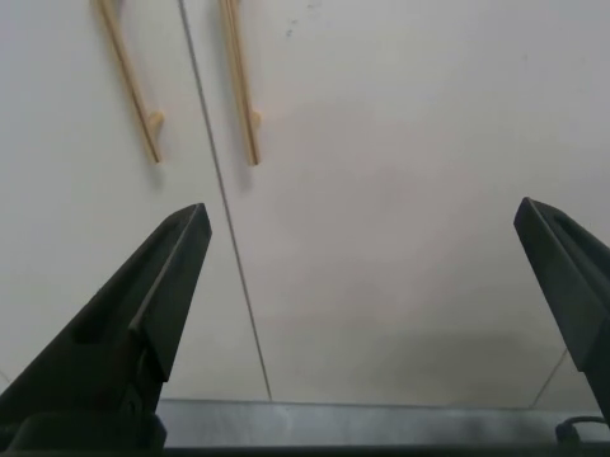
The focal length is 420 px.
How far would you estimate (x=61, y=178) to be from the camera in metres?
0.365

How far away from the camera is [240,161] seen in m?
0.342

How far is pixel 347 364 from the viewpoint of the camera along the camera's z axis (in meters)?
0.553

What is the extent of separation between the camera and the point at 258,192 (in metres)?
0.363

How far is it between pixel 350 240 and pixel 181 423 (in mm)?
536

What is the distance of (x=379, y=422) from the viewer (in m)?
0.707

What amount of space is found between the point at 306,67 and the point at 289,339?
340mm

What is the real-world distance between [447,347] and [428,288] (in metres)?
0.123

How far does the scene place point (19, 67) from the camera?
11.80 inches

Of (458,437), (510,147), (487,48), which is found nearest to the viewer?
(487,48)

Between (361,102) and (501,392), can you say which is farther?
(501,392)

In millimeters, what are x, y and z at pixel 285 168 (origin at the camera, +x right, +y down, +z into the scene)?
(-16, -50, 343)

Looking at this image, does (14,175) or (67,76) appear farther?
(14,175)

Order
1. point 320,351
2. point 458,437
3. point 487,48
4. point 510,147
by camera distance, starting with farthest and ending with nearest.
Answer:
point 458,437 → point 320,351 → point 510,147 → point 487,48

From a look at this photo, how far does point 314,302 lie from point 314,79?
25.5 centimetres

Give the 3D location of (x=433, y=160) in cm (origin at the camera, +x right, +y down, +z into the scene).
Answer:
(10.4, -5.5, 32.8)

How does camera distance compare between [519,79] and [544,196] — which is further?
[544,196]

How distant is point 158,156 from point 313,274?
0.618ft

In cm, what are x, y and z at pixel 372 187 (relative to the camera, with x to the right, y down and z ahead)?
(5.8, -3.5, 35.0)

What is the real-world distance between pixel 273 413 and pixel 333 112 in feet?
1.975

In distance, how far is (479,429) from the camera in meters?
0.680

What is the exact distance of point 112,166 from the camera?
1.159 feet

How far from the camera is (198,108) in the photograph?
12.29 inches
